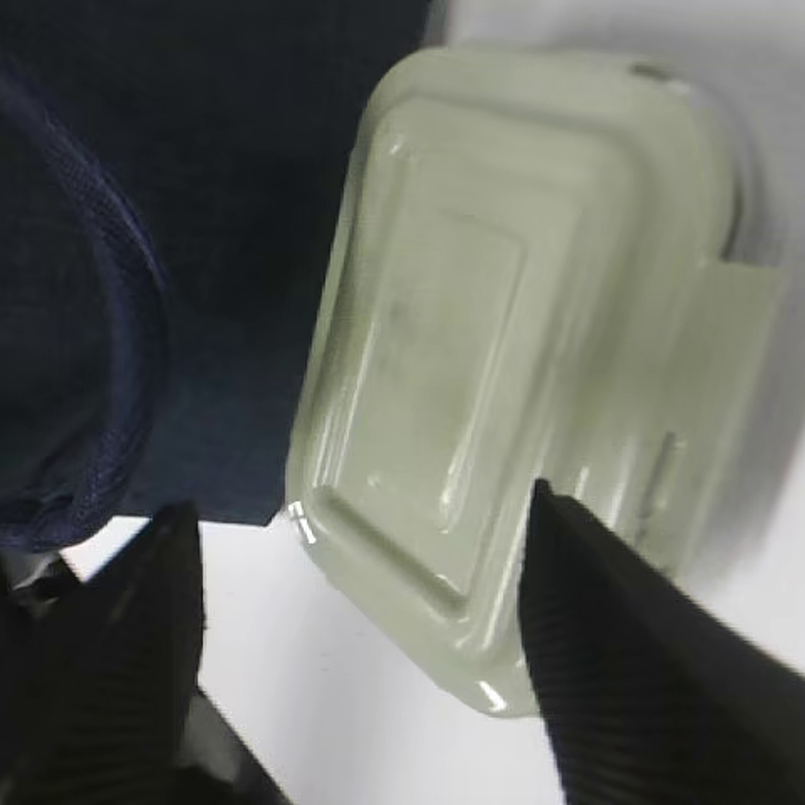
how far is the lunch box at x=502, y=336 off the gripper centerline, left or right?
Should be 3.0 centimetres to the right.
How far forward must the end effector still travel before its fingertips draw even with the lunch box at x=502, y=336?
Approx. 5.9 centimetres.
